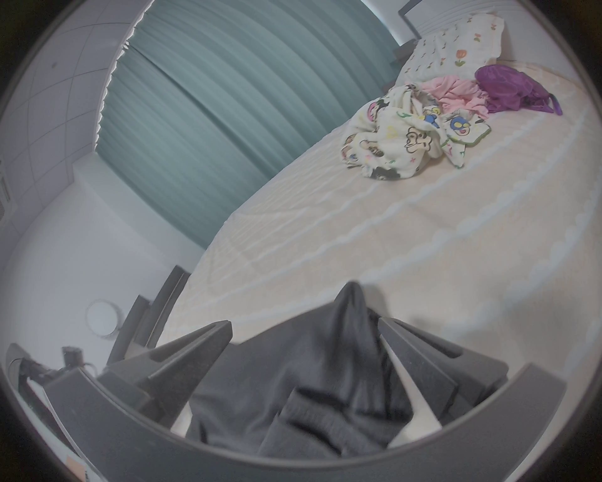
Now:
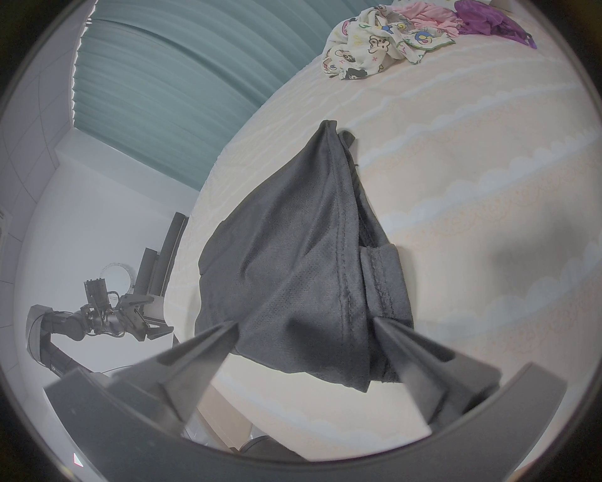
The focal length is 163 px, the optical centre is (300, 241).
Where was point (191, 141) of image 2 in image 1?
[201, 200]
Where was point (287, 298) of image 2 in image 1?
out of view
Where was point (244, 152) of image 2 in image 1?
[250, 236]
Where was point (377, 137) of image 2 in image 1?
[433, 308]
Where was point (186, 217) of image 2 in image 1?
[185, 274]
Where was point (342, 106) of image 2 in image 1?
[374, 224]
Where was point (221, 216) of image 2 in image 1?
[218, 316]
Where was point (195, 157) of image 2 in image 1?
[203, 215]
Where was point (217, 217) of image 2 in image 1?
[214, 313]
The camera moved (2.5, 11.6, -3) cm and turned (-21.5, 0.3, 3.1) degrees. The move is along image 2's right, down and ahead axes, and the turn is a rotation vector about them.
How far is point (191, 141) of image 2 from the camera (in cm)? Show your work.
In image 1: (201, 200)
Lens distortion: too large to triangulate
Estimated depth ≈ 151.6 cm
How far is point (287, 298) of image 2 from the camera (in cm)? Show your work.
In image 1: out of view, so can't triangulate
Estimated depth ≈ 12.8 cm
